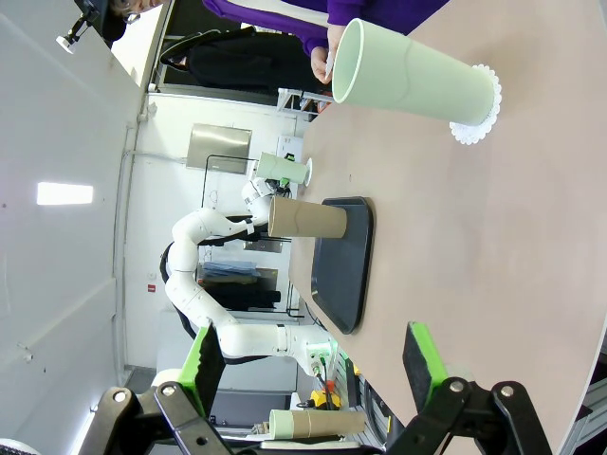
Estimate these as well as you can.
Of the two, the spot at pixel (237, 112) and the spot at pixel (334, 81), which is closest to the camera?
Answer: the spot at pixel (334, 81)
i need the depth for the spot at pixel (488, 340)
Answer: 29.3 centimetres
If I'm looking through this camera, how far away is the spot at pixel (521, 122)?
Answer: 26.9 centimetres
